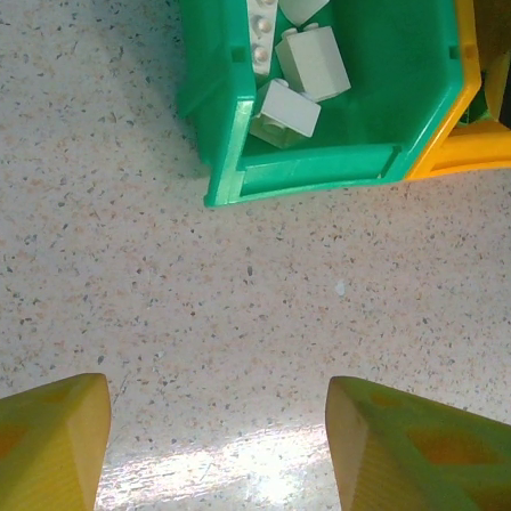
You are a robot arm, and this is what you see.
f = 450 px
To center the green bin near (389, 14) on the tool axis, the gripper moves 9 centimeters right and 7 centimeters up.
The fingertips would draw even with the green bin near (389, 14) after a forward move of 19 centimeters.
